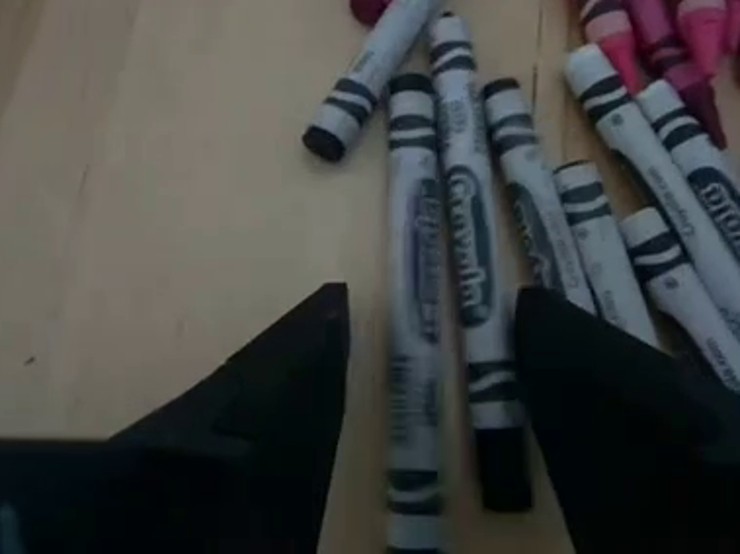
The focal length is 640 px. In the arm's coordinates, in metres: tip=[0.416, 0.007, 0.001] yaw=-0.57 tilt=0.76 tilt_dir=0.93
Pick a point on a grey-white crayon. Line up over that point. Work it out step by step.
Grey-white crayon: at (576, 176)
Spot straight below the gripper: (437, 318)
Gap right in the image: about 0.026 m
Gap up in the image: about 0.026 m
Image right, in the arm's axes = (cos(yaw), sin(yaw)) = (cos(-0.57), sin(-0.57)) = (0.842, -0.540)
Image up, in the arm's axes = (-sin(yaw), cos(yaw)) = (0.540, 0.842)
Move = gap right * image right + gap up * image up = 0.026 * (0.842, -0.540) + 0.026 * (0.540, 0.842) = (0.036, 0.008) m
Target = tip + move = (0.416, 0.007) + (0.036, 0.008) = (0.452, 0.015) m
Length of the move = sqrt(0.036^2 + 0.008^2) = 0.037 m
Lined up before the move (within 0.02 m)? 0.037 >= 0.02, so no
